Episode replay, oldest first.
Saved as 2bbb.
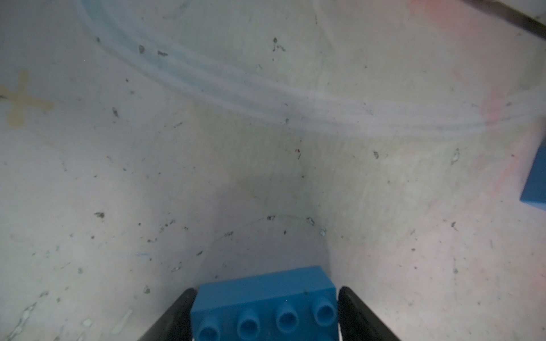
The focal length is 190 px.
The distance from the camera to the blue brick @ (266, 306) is 3.2 inches.
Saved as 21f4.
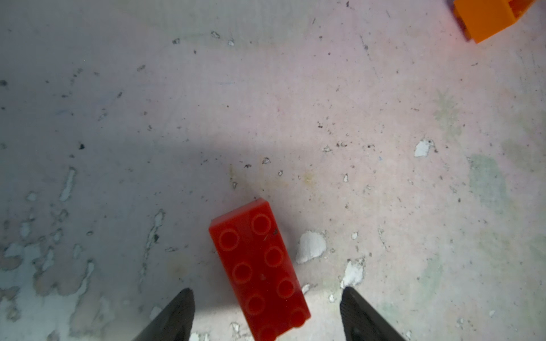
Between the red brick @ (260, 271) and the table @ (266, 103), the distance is 3.3 inches.
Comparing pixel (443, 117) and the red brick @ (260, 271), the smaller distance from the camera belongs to the red brick @ (260, 271).
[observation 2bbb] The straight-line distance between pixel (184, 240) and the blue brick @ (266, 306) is 1.9 inches.
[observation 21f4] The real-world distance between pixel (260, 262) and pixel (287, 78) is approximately 3.8 inches.
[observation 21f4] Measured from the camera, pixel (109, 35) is 3.7 inches away.
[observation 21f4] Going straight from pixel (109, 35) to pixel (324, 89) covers 4.5 inches.
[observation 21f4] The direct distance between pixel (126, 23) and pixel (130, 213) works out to 3.5 inches.
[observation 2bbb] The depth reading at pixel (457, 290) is 4.4 inches.
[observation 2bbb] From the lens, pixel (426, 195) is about 4.2 inches away.
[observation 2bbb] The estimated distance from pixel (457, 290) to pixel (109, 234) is 7.5 inches.
